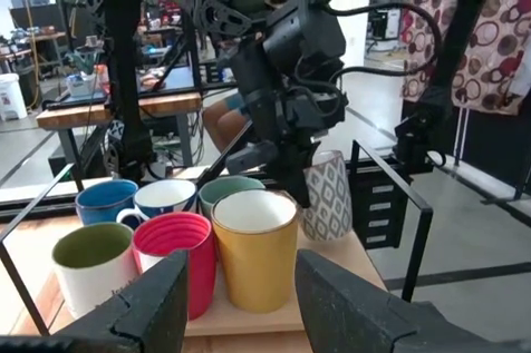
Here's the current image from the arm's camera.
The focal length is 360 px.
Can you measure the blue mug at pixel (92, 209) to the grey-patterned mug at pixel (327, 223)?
30.7 cm
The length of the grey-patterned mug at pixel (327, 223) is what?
11.7 cm
